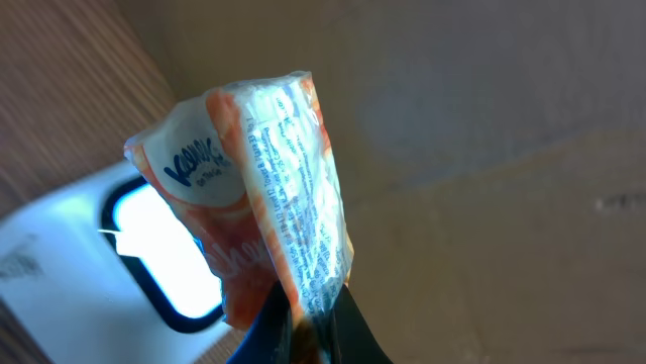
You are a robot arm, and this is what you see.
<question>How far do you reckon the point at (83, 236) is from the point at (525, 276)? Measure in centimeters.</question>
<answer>approx. 23.3 cm</answer>
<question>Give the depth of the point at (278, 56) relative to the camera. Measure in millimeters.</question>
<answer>approx. 215 mm</answer>
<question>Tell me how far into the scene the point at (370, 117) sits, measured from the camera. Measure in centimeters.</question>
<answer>approx. 20.3 cm</answer>
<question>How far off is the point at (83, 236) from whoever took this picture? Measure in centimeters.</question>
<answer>approx. 12.3 cm</answer>
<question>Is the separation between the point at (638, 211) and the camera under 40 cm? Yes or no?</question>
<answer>yes</answer>
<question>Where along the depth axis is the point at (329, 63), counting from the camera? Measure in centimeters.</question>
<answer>approx. 20.1 cm</answer>
